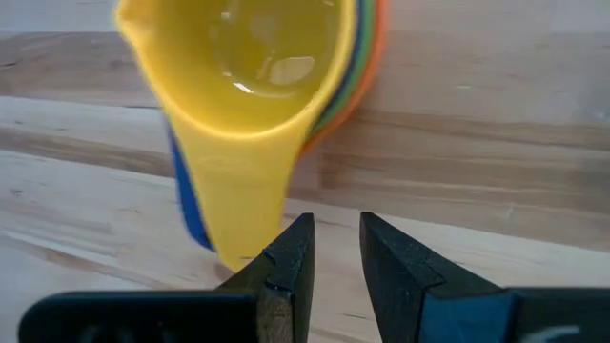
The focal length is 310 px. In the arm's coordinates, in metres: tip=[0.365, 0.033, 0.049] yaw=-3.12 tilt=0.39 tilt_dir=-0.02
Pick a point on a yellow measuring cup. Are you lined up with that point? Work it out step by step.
Yellow measuring cup: at (244, 58)
Spot straight below the gripper: (373, 173)
Gap right in the picture ≈ -0.057 m
Gap up in the picture ≈ 0.055 m
Picture right, in the arm's axes = (cos(yaw), sin(yaw)) = (cos(-3.12), sin(-3.12)) = (-1.000, -0.022)
Picture up, in the arm's axes = (-sin(yaw), cos(yaw)) = (0.022, -1.000)
Move = gap right × picture right + gap up × picture up = -0.057 × (-1.000, -0.022) + 0.055 × (0.022, -1.000) = (0.058, -0.054) m
New position = tip + move = (0.365, 0.033) + (0.058, -0.054) = (0.423, -0.021) m
Length of the move = √(0.058² + (-0.054)²) = 0.079 m
Lined up (within 0.02 m)? 0.079 ≥ 0.02, so no
